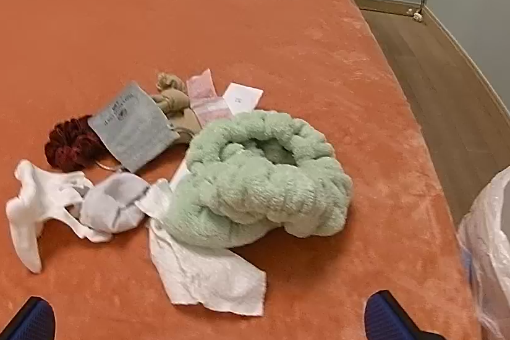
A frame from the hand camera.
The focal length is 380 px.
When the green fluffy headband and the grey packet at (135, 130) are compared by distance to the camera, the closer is the green fluffy headband.
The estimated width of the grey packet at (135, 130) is 75 mm.
